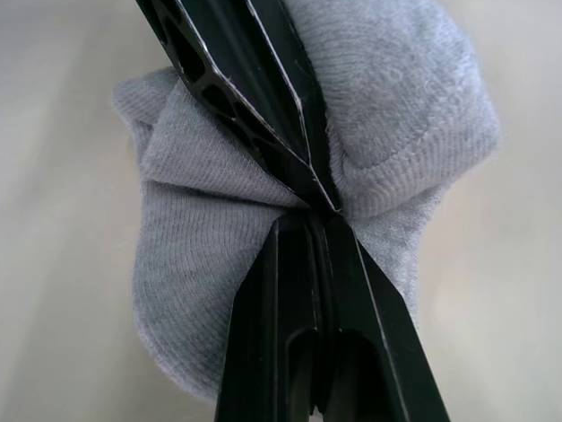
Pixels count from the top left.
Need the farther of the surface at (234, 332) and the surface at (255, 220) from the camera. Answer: The surface at (255, 220) lies farther out.
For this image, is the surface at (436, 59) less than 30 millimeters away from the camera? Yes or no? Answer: No.
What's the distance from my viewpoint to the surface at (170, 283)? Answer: Close to 78 millimeters.
